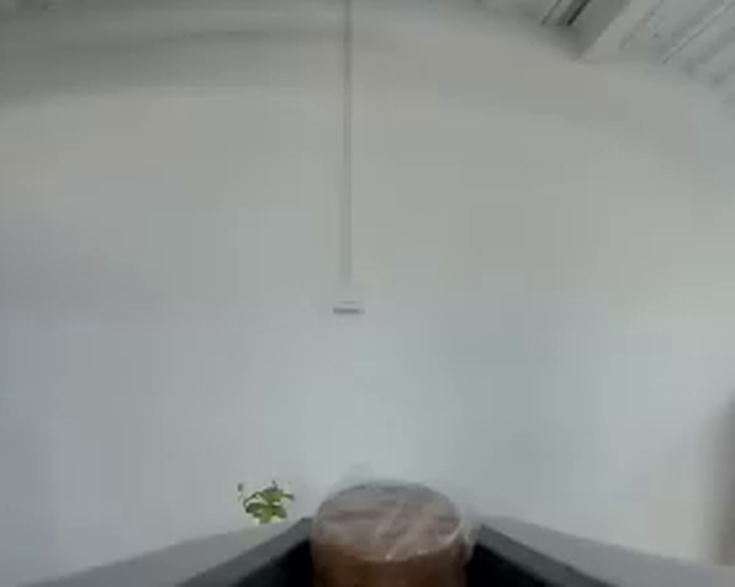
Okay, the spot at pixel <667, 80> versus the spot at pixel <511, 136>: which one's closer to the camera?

the spot at pixel <511, 136>

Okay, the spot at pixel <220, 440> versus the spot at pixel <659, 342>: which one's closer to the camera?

the spot at pixel <220, 440>

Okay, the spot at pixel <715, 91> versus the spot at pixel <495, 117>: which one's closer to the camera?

the spot at pixel <495, 117>

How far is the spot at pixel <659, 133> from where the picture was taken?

1.55 meters

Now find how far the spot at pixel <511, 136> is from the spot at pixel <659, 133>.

0.85 meters

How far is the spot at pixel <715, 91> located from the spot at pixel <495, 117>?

1.63 meters

